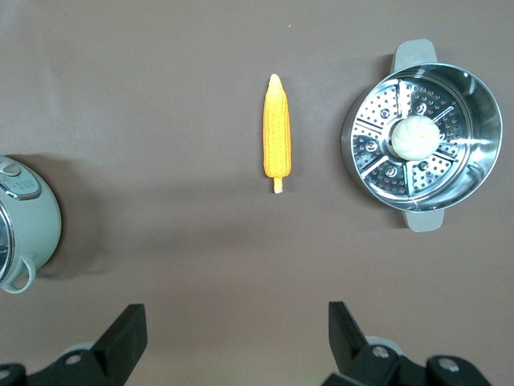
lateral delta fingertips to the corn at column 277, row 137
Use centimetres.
5 cm right, more or less.
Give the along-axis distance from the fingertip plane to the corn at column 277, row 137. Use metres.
Estimated 0.39 m.
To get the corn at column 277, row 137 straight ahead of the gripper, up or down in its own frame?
It's up in the gripper's frame.
